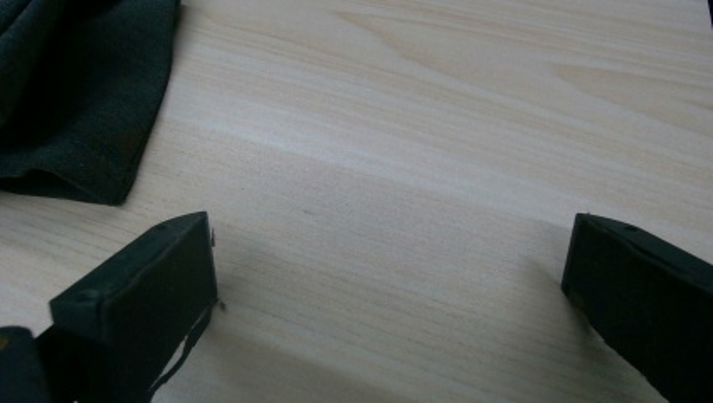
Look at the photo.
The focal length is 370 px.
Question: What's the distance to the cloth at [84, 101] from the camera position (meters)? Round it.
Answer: About 0.14 m.

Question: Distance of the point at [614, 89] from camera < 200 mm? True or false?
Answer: True

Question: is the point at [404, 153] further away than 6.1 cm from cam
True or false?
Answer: True

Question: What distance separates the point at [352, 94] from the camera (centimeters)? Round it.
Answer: 15 cm or so.

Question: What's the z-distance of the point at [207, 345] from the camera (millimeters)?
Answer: Close to 104 mm.

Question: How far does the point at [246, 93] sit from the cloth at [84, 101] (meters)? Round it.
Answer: About 0.06 m.

